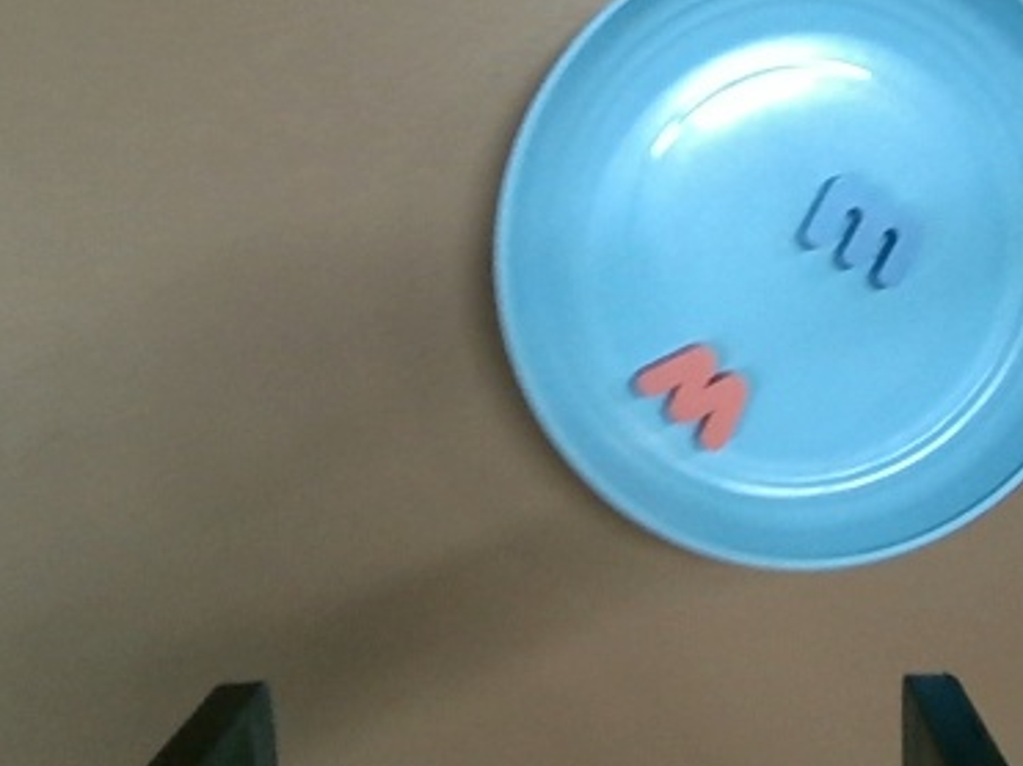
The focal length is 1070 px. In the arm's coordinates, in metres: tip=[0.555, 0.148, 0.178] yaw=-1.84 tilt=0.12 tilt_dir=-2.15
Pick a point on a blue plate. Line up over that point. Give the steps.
Blue plate: pixel (812, 210)
Going straight down, the gripper lands at: (562, 427)
Gap right in the image ≈ 0.081 m
Gap up in the image ≈ 0.062 m
Image right, in the arm's axes = (cos(yaw), sin(yaw)) = (cos(-1.84), sin(-1.84)) = (-0.266, -0.964)
Image up, in the arm's axes = (-sin(yaw), cos(yaw)) = (0.964, -0.266)
Move = gap right × image right + gap up × image up = 0.081 × (-0.266, -0.964) + 0.062 × (0.964, -0.266) = (0.038, -0.095) m
Target = tip + move = (0.555, 0.148) + (0.038, -0.095) = (0.593, 0.053) m
Length of the move = √(0.038² + (-0.095)²) = 0.102 m
Already lined up (within 0.02 m)? 0.102 ≥ 0.02, so no
